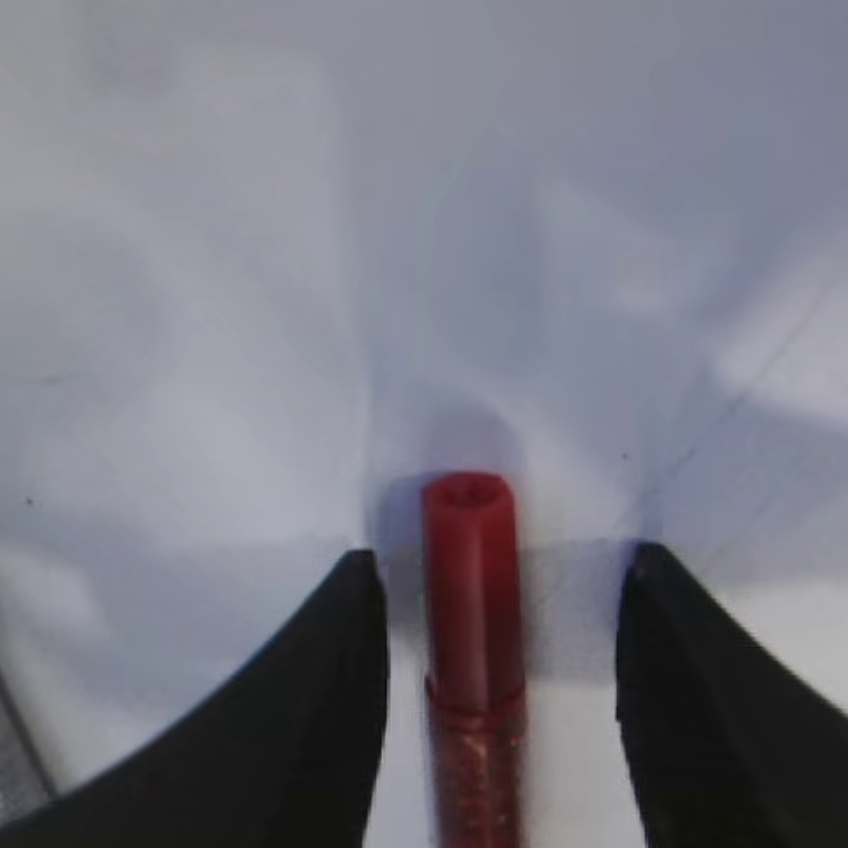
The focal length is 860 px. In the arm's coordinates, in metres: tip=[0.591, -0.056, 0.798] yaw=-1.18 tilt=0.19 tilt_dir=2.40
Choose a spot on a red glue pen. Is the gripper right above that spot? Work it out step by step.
Red glue pen: at (476, 681)
Spot straight below the gripper: (497, 572)
Offset right in the picture ~ -0.001 m
Offset up in the picture ~ -0.007 m
Picture right, in the arm's axes = (cos(yaw), sin(yaw)) = (cos(-1.18), sin(-1.18)) = (0.381, -0.925)
Picture up, in the arm's axes = (-sin(yaw), cos(yaw)) = (0.925, 0.381)
Move = offset right * picture right + offset up * picture up = -0.001 * (0.381, -0.925) + (-0.007) * (0.925, 0.381) = (-0.007, -0.002) m
Target = tip + move = (0.591, -0.056) + (-0.007, -0.002) = (0.584, -0.058) m
Distance to move = sqrt((-0.007)**2 + (-0.002)**2) = 0.007 m
Lined up (within 0.02 m)? 0.007 < 0.02, so yes
